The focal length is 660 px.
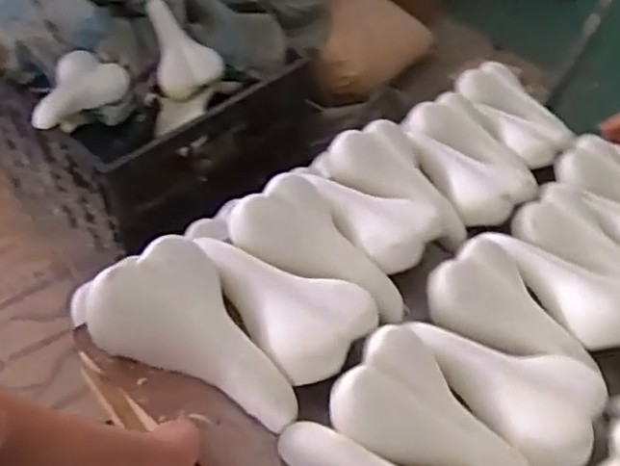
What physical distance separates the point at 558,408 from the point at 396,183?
1.366 ft

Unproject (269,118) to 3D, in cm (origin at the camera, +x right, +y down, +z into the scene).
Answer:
(-10.6, -29.4, 170.1)

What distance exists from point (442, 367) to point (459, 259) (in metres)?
0.191

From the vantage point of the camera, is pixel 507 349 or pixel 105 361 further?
pixel 507 349

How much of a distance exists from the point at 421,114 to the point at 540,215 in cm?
31.6

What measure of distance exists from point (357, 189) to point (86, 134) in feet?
2.622

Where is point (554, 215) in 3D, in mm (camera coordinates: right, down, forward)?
(383, -28, 1036)

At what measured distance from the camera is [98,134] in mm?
1549

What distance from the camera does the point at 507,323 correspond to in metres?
0.850

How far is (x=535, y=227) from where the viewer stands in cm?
101.2

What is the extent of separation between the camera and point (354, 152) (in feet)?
3.444

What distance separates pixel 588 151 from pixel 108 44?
1043 mm

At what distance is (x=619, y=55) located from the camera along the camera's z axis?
5.251 feet

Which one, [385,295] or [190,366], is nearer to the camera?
[190,366]

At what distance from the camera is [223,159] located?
1.577m

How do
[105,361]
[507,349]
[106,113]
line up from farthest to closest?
[106,113] > [507,349] > [105,361]

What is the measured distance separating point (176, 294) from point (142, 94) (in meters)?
0.932

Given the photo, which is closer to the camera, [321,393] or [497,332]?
[321,393]

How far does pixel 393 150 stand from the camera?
1.066 meters

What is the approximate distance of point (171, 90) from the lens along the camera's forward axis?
160.3 cm

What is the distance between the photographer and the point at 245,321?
0.756 m

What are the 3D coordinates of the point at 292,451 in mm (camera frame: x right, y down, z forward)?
(-19, 227, 686)

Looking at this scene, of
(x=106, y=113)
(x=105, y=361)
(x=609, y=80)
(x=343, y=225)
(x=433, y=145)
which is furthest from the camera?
(x=609, y=80)
